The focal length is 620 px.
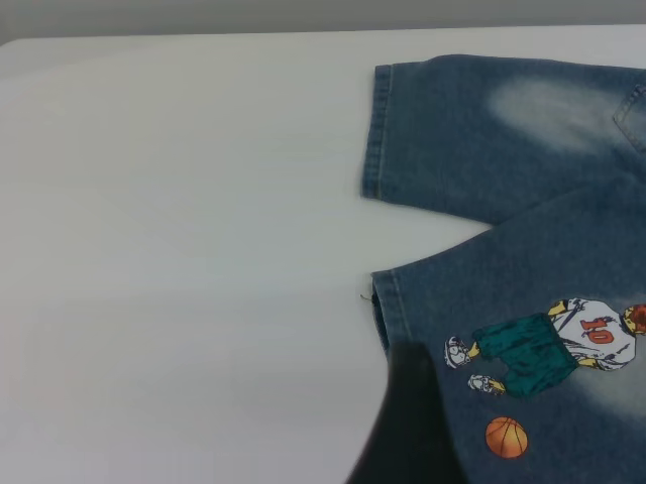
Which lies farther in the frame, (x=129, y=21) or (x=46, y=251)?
(x=129, y=21)

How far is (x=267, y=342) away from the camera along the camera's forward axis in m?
0.48

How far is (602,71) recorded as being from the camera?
0.66 m

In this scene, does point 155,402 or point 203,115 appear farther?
point 203,115

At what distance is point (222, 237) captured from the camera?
1.761ft

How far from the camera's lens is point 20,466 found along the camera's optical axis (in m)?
0.42

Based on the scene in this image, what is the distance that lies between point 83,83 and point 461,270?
440 millimetres

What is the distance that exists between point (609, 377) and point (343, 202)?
25.8 cm

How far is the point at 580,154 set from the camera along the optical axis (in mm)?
585

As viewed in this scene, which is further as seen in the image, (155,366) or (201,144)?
(201,144)

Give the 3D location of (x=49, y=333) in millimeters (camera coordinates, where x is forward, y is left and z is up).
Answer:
(481, 215, -65)

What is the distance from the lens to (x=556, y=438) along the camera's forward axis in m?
0.43

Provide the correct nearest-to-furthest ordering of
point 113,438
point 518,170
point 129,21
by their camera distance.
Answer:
point 113,438 < point 518,170 < point 129,21

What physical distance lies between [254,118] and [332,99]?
3.32 inches

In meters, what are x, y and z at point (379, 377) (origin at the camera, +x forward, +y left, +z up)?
(0.459, -0.037, -0.095)

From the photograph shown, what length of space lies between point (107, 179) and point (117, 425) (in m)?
0.24

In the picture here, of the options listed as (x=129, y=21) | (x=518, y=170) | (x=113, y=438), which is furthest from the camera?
(x=129, y=21)

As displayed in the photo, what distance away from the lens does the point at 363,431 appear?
0.43m

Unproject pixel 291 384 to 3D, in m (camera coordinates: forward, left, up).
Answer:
(0.456, 0.028, -0.100)

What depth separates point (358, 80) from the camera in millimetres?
663

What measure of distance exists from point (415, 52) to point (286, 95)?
0.16 metres

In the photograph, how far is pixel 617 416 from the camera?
0.44 metres

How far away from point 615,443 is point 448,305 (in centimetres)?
14.8
